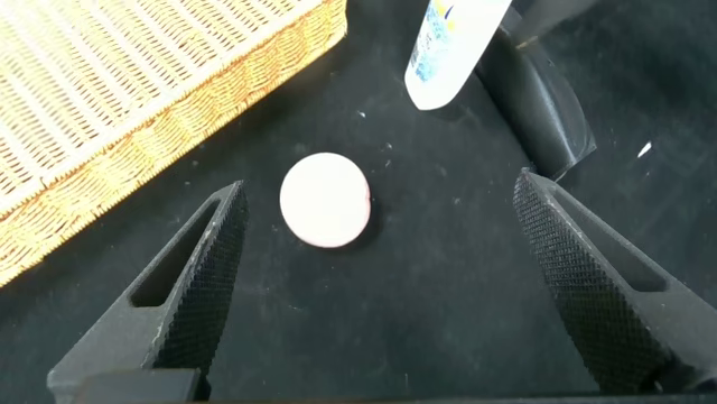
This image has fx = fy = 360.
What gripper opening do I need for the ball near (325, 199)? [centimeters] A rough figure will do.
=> 7 cm.
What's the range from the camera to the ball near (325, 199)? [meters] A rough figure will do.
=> 0.26 m.
